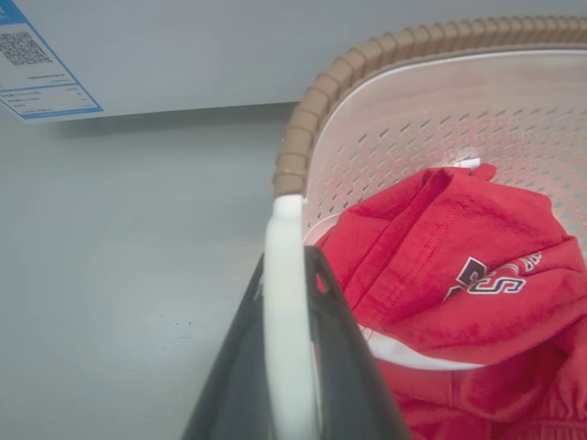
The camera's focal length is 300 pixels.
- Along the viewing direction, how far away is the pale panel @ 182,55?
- approximately 21.4 centimeters
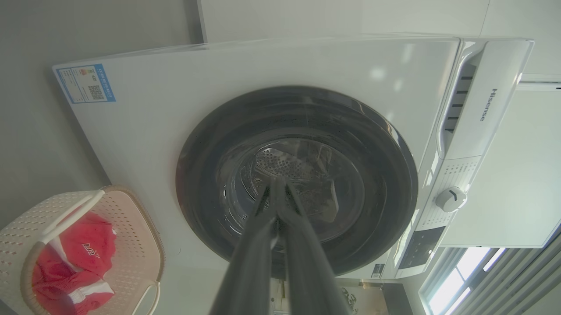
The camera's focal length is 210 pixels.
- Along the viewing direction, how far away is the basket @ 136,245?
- approximately 52.3 centimeters
